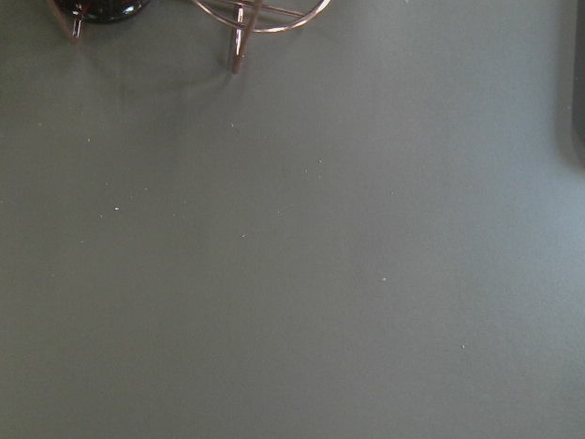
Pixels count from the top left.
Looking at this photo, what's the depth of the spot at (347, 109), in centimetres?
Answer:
The depth is 28.6 centimetres.
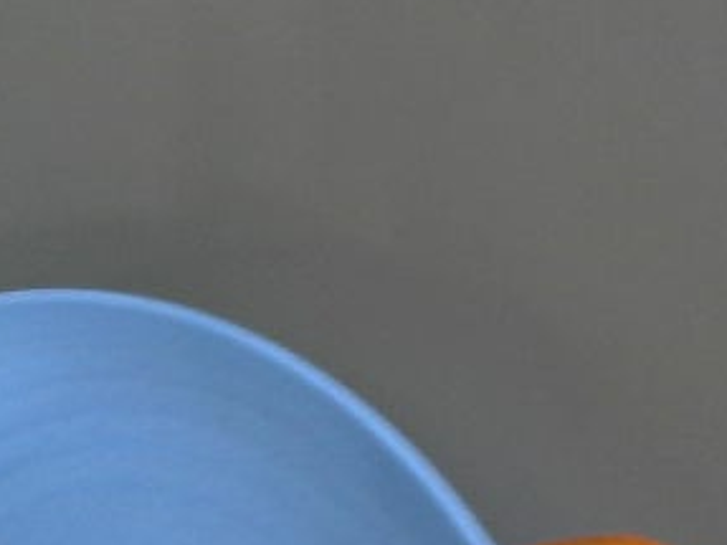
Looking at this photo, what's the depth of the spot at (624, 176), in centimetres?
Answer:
The depth is 25.0 centimetres.
